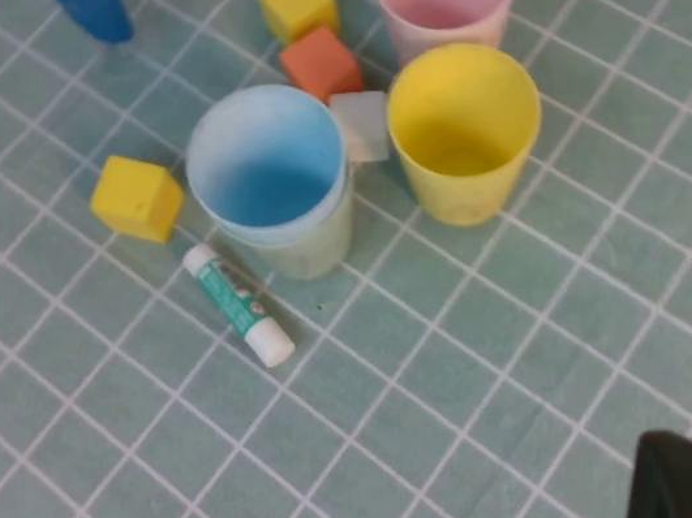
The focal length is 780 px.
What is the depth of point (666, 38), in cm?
53.3
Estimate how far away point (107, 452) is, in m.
0.466
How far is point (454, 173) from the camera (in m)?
0.507
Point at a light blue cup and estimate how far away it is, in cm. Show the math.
Position in the image: (267, 156)
Opposite edges: (193, 193), (347, 173)
Apparent span = √((347 − 193)² + (193 − 173)²) = 155 px
True span ≈ 7.8 cm
Distance from the camera = focal length × true span / apparent span = 780 × 7.8 / 155 = 39.3 cm
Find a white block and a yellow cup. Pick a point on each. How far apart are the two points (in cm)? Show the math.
White block: at (360, 113), depth ≈ 49.1 cm
Yellow cup: at (464, 107), depth ≈ 47.2 cm
Difference in the image plane ≈ 6.3 cm
Depth difference = 49.1 − 47.2 = 1.9 cm
Straight-line distance = √(difference in the image plane² + depth difference²) = √(6.3² + 1.9²) = 6.6 cm
